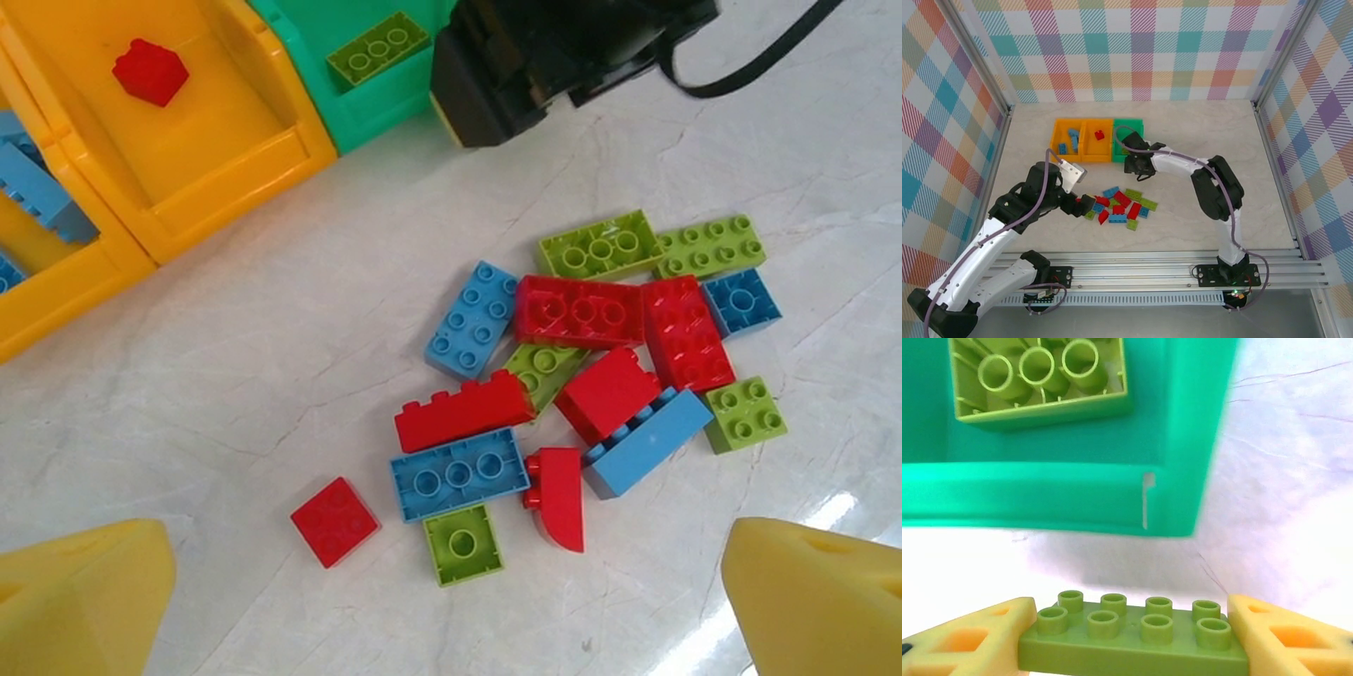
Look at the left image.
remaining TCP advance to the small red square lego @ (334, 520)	0.13m
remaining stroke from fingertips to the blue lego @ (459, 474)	0.15m
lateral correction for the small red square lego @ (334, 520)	left
